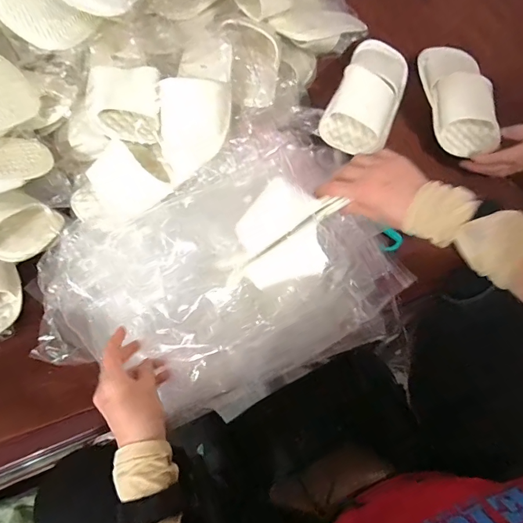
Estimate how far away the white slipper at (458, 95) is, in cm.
69.9
